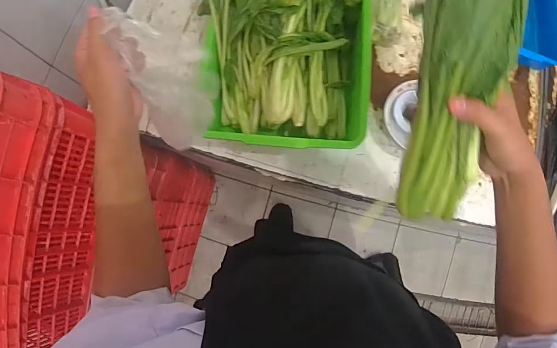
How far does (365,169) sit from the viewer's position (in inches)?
28.77

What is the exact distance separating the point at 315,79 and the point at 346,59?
0.124 meters

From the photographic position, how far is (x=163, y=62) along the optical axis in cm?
81.4

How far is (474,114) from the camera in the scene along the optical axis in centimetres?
30.0

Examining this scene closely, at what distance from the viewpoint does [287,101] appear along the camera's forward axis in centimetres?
63.9

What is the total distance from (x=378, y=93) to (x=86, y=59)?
604 mm

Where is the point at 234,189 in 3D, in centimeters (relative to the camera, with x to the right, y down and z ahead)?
(-20.9, 7.5, 168.6)

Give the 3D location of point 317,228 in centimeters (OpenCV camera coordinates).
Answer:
(17.8, 25.2, 164.4)

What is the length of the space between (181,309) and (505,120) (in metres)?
0.363

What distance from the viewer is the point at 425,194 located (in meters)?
0.362

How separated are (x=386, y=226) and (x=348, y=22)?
111.1cm

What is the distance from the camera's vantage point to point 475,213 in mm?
695

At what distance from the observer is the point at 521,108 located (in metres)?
0.713

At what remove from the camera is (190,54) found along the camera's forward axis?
2.615ft

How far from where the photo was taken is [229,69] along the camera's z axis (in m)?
0.680

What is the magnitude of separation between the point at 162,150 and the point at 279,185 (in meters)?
0.698

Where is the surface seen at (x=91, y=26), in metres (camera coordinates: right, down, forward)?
(-0.218, -0.157, 0.340)
